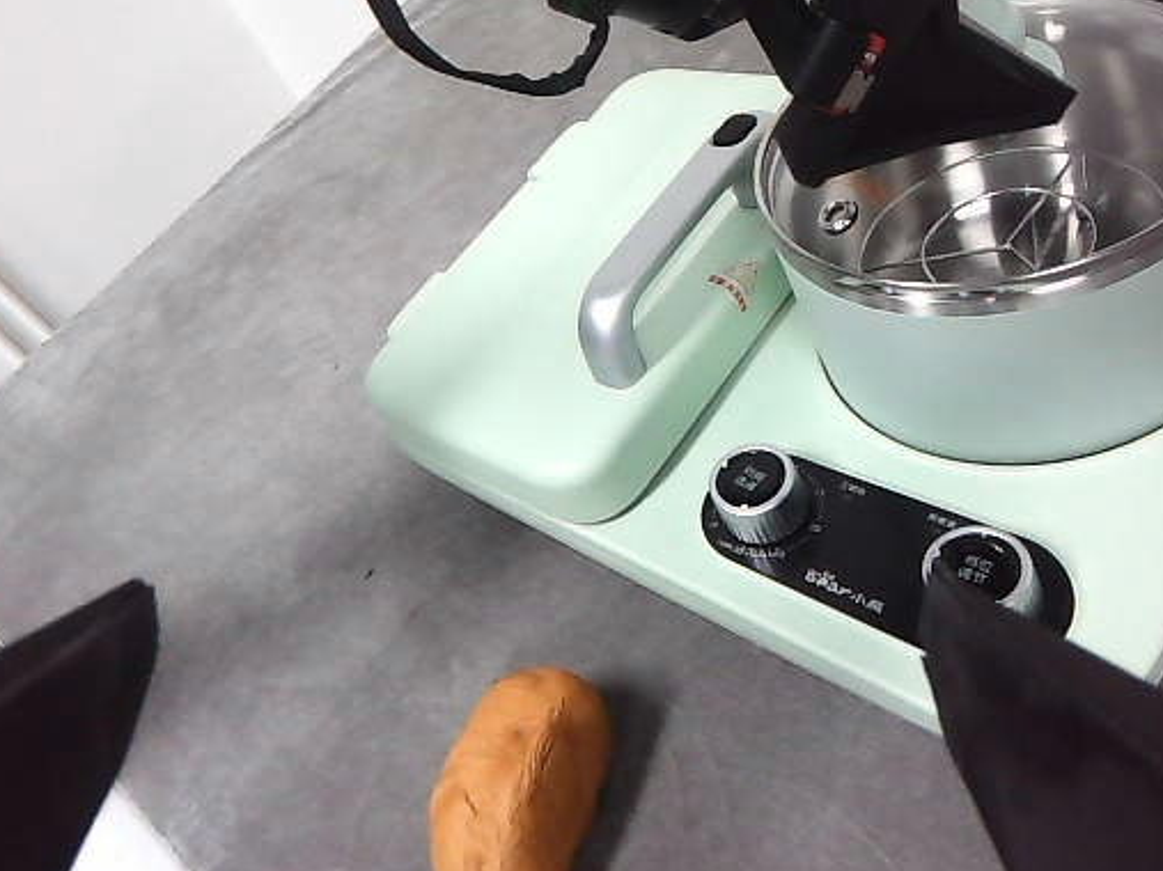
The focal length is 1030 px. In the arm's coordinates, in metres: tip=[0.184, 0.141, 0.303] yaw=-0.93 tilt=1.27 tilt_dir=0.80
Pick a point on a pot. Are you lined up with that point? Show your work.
Pot: at (1031, 296)
Where the gripper would land, going straight down: below the picture
Error right in the picture ≈ 0.094 m
Error up in the picture ≈ 0.172 m
Picture right, in the arm's axes = (cos(yaw), sin(yaw)) = (cos(-0.93), sin(-0.93)) = (0.598, -0.802)
Picture up, in the arm's axes = (-sin(yaw), cos(yaw)) = (0.802, 0.598)
Move = error right * picture right + error up * picture up = 0.094 * (0.598, -0.802) + 0.172 * (0.802, 0.598) = (0.194, 0.027) m
Target = tip + move = (0.184, 0.141) + (0.194, 0.027) = (0.378, 0.168) m
Distance to move = sqrt(0.194^2 + 0.027^2) = 0.196 m
Lined up (within 0.02 m)? 0.196 >= 0.02, so no
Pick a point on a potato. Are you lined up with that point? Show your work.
Potato: at (521, 778)
Where the gripper would land, going straight down: below the picture
Error right in the picture ≈ -0.118 m
Error up in the picture ≈ 0.113 m
Picture right, in the arm's axes = (cos(yaw), sin(yaw)) = (cos(-0.93), sin(-0.93)) = (0.598, -0.802)
Picture up, in the arm's axes = (-sin(yaw), cos(yaw)) = (0.802, 0.598)
Move = error right * picture right + error up * picture up = -0.118 * (0.598, -0.802) + 0.113 * (0.802, 0.598) = (0.020, 0.162) m
Target = tip + move = (0.184, 0.141) + (0.020, 0.162) = (0.204, 0.303) m
Distance to move = sqrt(0.020^2 + 0.162^2) = 0.163 m
Lined up (within 0.02 m)? 0.163 >= 0.02, so no
